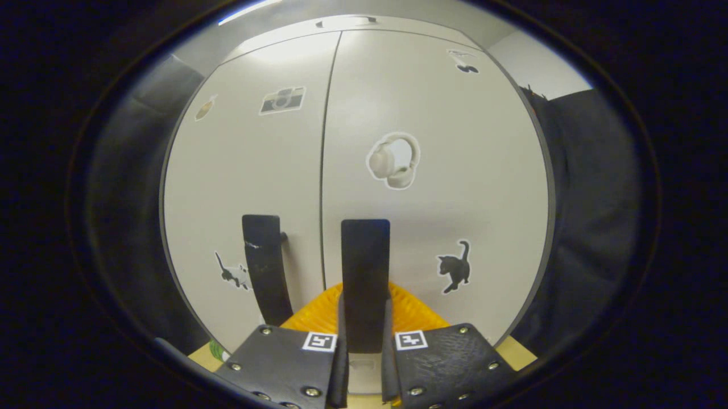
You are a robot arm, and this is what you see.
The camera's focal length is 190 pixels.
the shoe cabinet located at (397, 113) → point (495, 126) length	129 mm
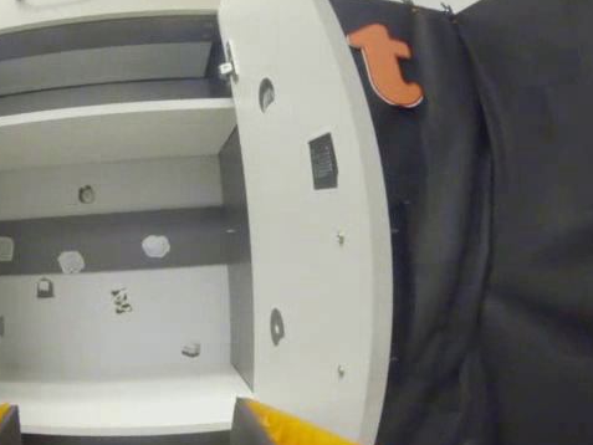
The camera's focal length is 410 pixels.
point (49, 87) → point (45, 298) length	459 mm
